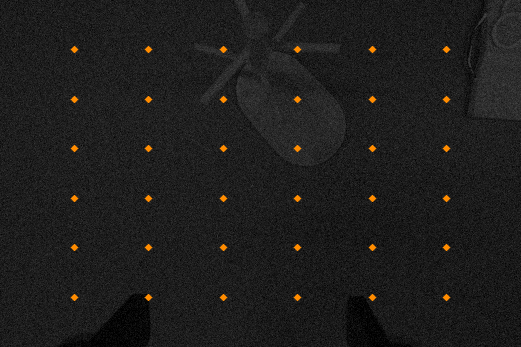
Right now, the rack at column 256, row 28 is 0.25 m from the gripper tips.
